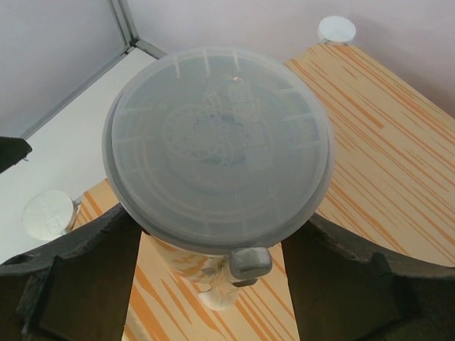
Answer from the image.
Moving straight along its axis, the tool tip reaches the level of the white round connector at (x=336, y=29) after 0.21 m.
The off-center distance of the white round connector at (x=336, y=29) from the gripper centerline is 0.12 m to the right.
